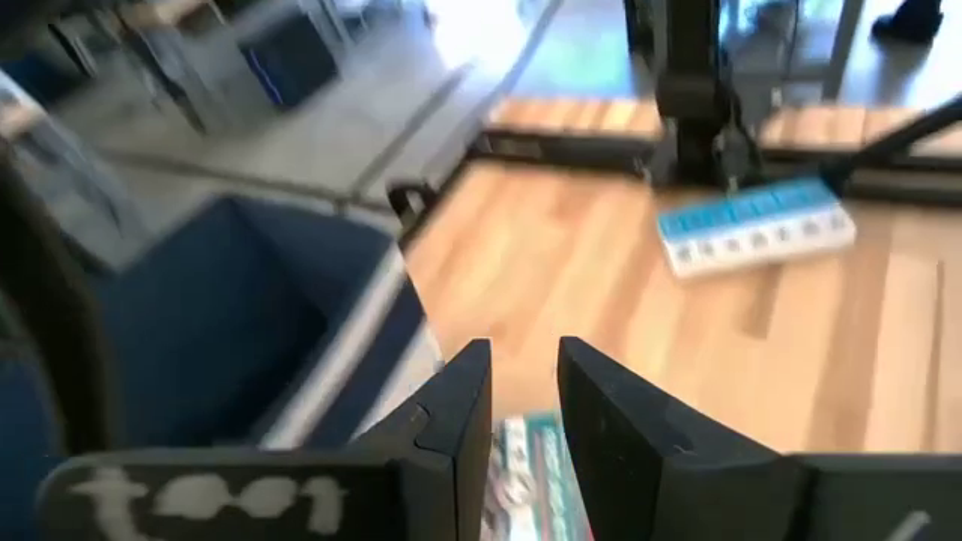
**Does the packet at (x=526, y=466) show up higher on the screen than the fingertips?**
No.

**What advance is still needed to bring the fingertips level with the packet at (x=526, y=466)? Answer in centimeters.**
Estimated 25.9 centimeters.

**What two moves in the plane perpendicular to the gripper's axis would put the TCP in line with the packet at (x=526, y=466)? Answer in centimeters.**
You'd move 2.7 centimeters right and 25.8 centimeters down.

